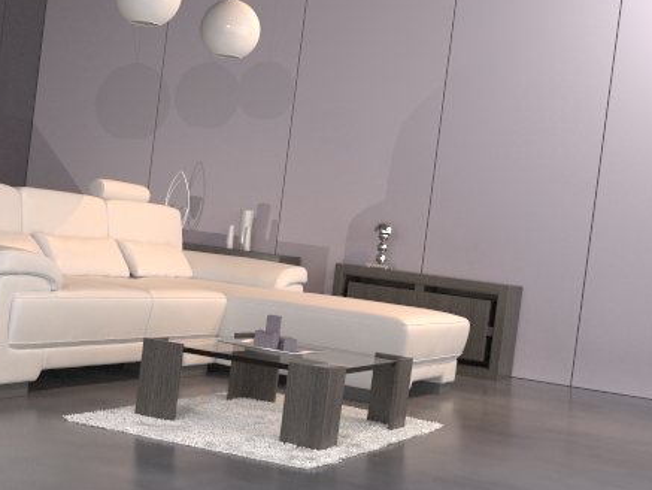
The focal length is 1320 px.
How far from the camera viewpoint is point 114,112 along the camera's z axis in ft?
30.0

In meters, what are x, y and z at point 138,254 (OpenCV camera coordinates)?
(-0.91, 0.05, 6.38)

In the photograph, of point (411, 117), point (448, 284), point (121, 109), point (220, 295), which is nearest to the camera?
point (220, 295)

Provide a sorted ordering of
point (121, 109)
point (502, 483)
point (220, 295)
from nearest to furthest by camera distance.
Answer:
point (502, 483) < point (220, 295) < point (121, 109)

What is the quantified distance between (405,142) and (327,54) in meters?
0.79

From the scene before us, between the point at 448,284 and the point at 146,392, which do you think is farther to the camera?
the point at 448,284

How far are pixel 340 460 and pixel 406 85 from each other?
4527 millimetres

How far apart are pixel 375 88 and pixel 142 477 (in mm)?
5238

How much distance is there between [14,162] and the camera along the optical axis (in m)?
9.22

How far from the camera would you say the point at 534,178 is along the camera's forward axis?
26.5 ft

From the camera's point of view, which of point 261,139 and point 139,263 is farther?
point 261,139

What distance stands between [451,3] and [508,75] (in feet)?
1.93

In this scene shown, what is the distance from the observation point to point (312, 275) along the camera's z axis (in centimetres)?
857

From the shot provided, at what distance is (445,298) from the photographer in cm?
781

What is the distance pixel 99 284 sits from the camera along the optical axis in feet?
17.3

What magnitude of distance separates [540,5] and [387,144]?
1.25 meters

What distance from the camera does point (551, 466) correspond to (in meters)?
4.70

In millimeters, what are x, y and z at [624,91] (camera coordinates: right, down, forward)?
(1744, -895, 7909)

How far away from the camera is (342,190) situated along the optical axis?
8.52 metres

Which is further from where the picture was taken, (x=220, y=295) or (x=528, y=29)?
(x=528, y=29)

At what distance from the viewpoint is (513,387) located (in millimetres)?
7440

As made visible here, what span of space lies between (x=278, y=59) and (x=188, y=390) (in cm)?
372

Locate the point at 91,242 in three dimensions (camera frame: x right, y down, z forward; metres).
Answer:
(-1.08, -0.01, 6.03)
